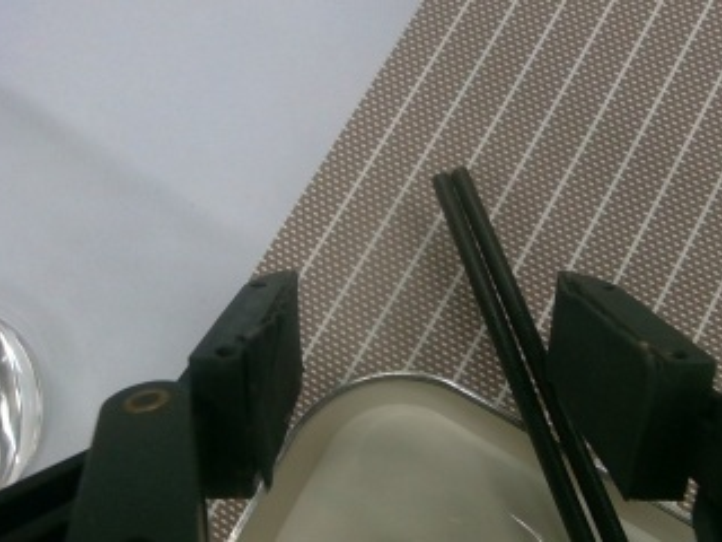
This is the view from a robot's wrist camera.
> the depth at the point at (407, 229)? Reply in plain English.
Depth: 0.140 metres.
> Please tell me the depth of the point at (82, 240) as seen from the camera. Reply in plain English.
0.148 metres from the camera.
> Is the point at (141, 224) less than 0.06 metres away from where the picture was taken? (yes/no)
No.
> Which is more close to camera, the point at (574, 403) or the point at (177, 107)? Reply in plain English.
The point at (574, 403), it seems.
> What's the depth of the point at (477, 238) in this frame? Reply in plain English.
It's roughly 0.133 metres from the lens.
> Would you say the point at (206, 409) sits under 0.11 metres away from the camera? (yes/no)
Yes.
> how far away is the point at (477, 238) from the point at (82, 240)
Reply in plain English.
0.115 metres
